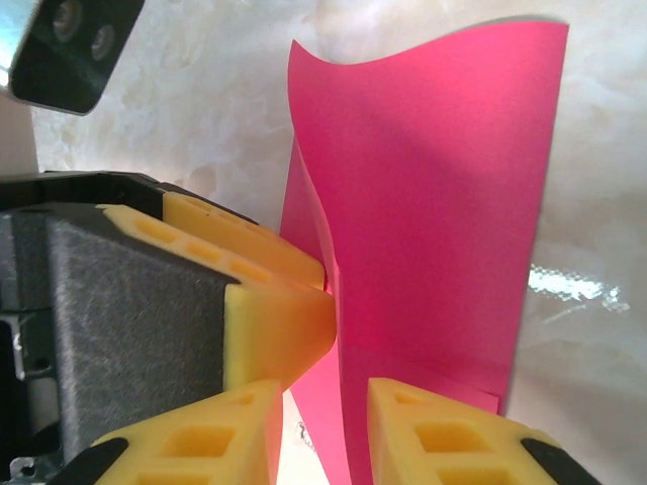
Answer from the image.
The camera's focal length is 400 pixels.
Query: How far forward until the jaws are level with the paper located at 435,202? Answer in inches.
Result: 1.8in
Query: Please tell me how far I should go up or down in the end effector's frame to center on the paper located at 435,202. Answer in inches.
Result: 1.3in up
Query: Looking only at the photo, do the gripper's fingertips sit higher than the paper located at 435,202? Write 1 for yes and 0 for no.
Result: 0
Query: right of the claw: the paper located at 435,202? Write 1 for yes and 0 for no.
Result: 1
